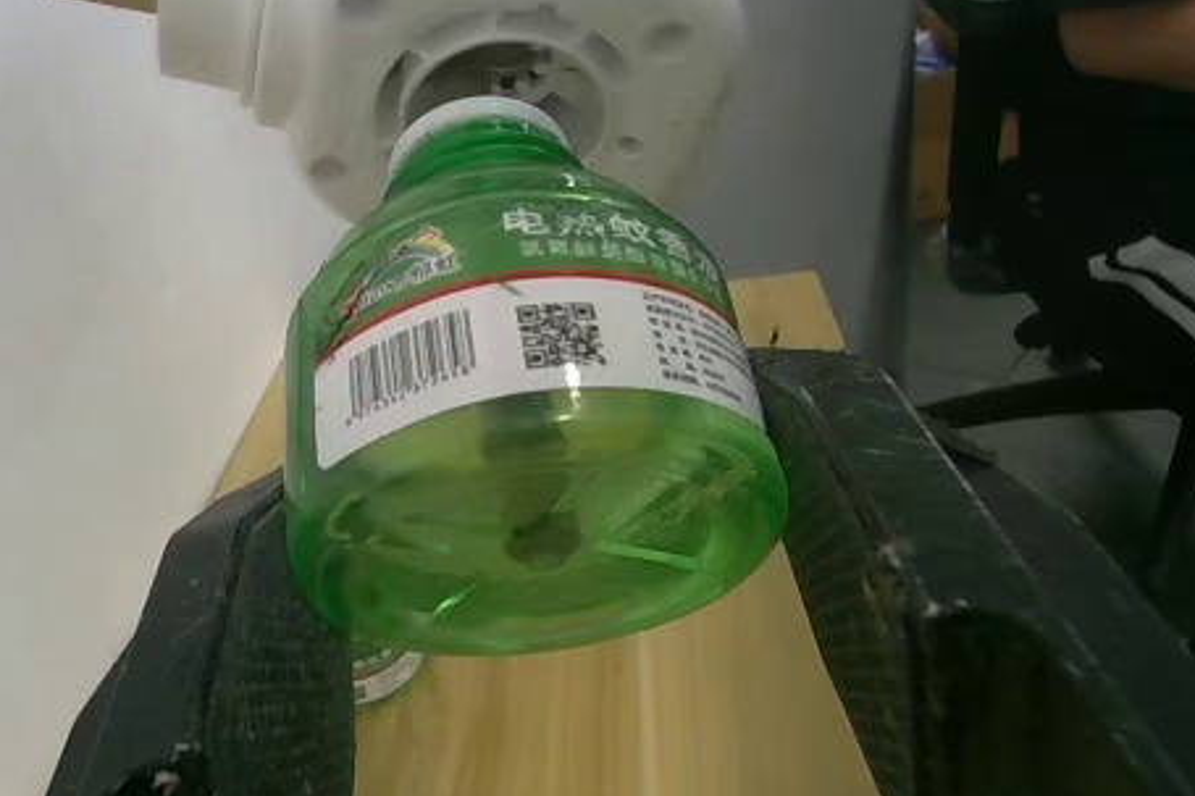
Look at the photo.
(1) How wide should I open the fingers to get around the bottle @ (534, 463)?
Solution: 3.8 centimetres
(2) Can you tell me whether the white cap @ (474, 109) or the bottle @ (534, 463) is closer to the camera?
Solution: the bottle
